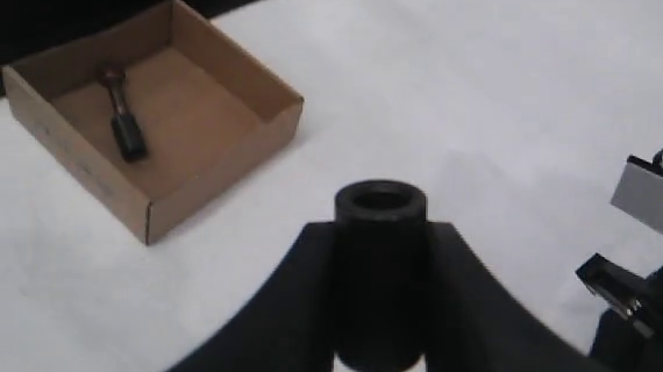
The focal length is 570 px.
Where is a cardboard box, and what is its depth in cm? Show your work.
Pixel: (213, 112)
Edge pixels: (88, 37), (233, 182)
Apparent span = √((233 − 88)² + (182 − 37)²) = 205 px
Actual span ≈ 15.5 cm
Distance from the camera = focal length × actual span / apparent span = 570 × 15.5 / 205 = 43.1 cm
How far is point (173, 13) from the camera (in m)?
0.489
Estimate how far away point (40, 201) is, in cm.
38.6
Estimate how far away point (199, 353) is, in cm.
7.1
